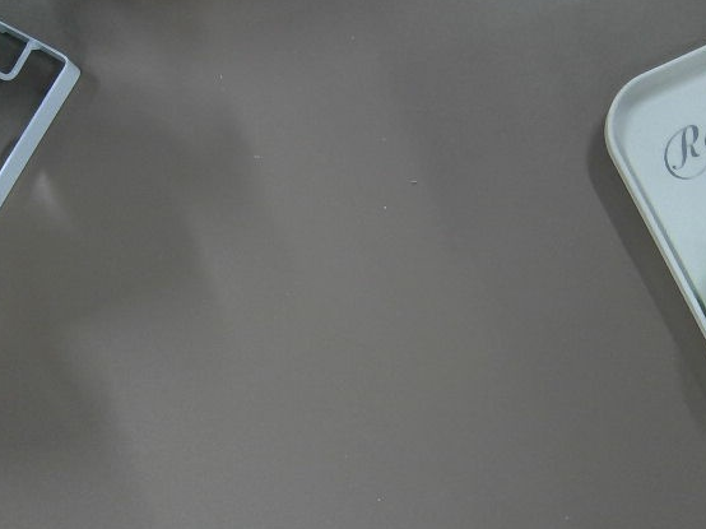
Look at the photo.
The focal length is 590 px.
How far is the point at x=180, y=307 from me, looking through this camera? In millimeters, please. Return JSON. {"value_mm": 330}
Where along the depth axis is the point at x=50, y=172, counting from the camera? In millimeters, please. Return JSON. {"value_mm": 343}
Determine the distance from the point at x=393, y=124 to the point at x=172, y=202. In millimeters, please. Return JSON. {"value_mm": 133}
For this image, is the point at x=293, y=13 less than 900 mm away from the camera? Return JSON. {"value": true}
Let me know the depth of the point at x=493, y=1. In millimeters, please. Return JSON. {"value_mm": 350}
